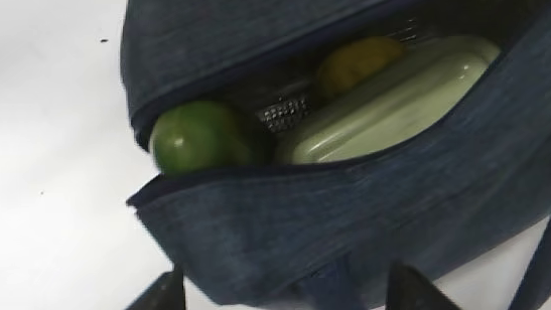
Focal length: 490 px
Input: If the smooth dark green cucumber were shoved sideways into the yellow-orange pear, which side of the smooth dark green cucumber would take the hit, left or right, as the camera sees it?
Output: right
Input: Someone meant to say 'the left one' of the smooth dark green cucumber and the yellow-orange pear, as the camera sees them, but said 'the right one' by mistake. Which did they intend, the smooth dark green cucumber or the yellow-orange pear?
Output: the smooth dark green cucumber
